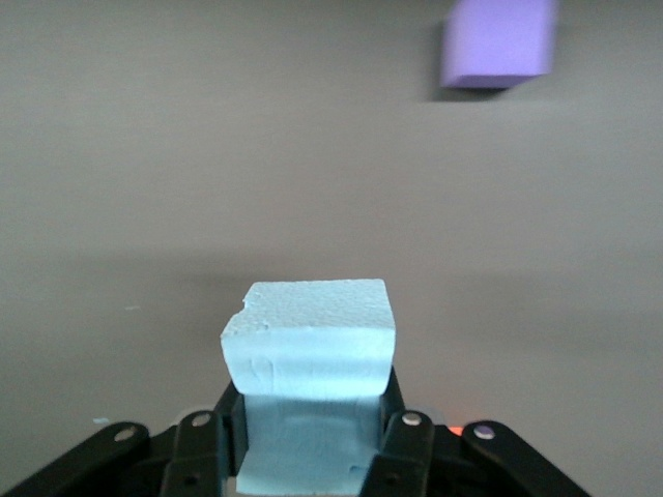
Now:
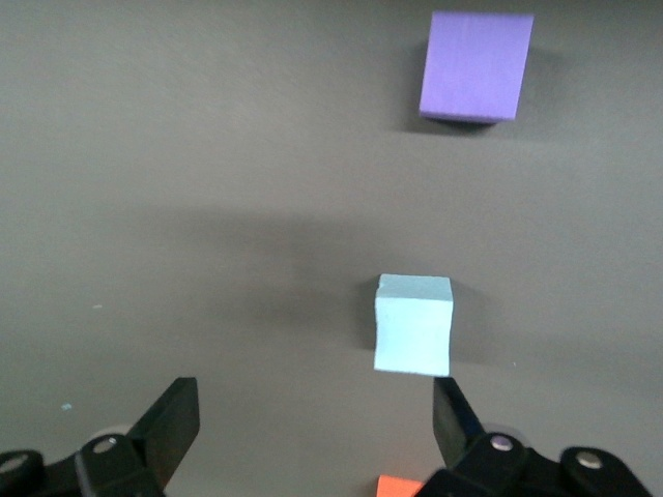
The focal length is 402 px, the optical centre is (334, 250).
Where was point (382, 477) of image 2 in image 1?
hidden
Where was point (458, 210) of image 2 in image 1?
[485, 168]
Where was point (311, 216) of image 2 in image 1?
[349, 190]
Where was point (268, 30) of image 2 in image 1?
[296, 18]
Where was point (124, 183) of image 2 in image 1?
[154, 180]
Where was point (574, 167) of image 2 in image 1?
[580, 118]
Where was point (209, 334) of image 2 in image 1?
hidden
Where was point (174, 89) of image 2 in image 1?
[204, 81]
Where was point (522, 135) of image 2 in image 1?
[534, 95]
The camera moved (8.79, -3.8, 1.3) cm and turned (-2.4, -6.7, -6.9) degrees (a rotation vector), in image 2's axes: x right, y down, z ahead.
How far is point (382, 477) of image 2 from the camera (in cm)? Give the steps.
In image 1: hidden, so can't triangulate
Depth ≈ 41.5 cm
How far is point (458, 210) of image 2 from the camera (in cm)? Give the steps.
In image 1: (485, 168)
Lens distortion: small
With the camera's turn undone = (485, 168) rotated by (2.4, 6.7, 6.9) degrees = (554, 168)
Parallax in x = 554 - 458 = 96 px
Pixels from centre = 554 - 334 = 220 px
Depth = (focal length · move right - pixels from centre · move ahead) / parallax = (402 · 8.79 - 220 · 1.3) / 96 = (3533.58 - 286) / 96 = 3247.58 / 96 = 33.8 cm
